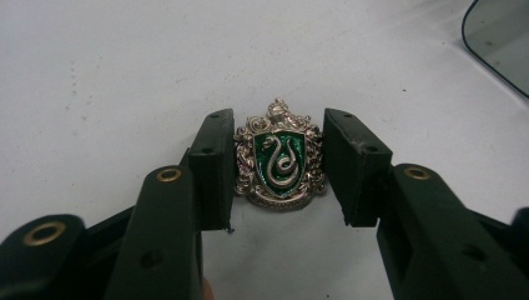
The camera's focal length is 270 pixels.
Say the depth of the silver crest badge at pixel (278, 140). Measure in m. About 0.09 meters
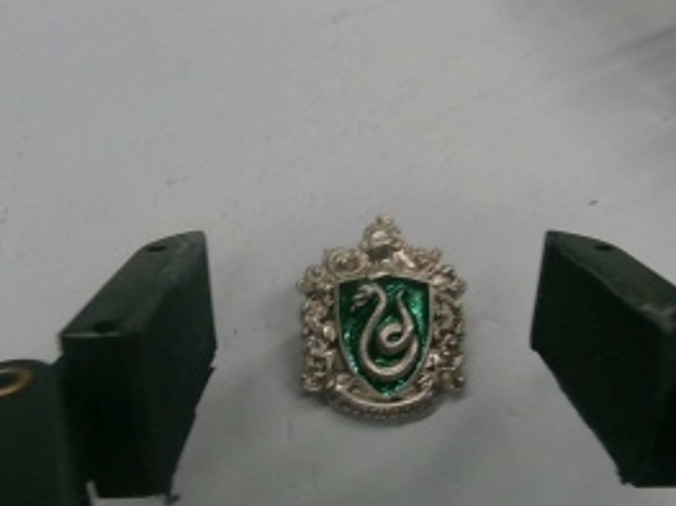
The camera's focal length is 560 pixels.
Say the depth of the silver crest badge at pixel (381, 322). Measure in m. About 0.10 meters
